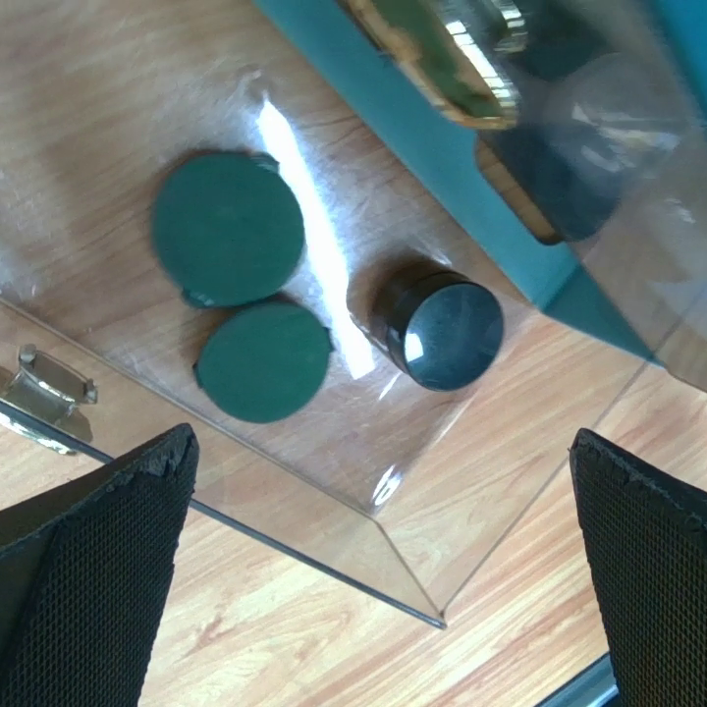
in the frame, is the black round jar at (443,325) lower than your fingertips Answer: no
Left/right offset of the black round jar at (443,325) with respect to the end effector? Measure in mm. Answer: right by 22 millimeters
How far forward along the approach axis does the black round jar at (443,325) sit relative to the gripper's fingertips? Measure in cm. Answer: 8.6 centimeters
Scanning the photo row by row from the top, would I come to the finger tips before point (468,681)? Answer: yes
